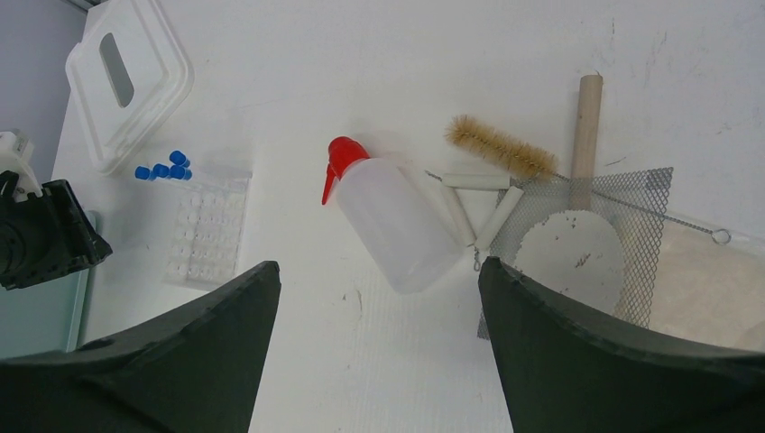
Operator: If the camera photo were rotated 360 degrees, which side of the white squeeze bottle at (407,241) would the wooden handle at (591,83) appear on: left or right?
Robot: right
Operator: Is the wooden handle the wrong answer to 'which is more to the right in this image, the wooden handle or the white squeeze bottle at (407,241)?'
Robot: no
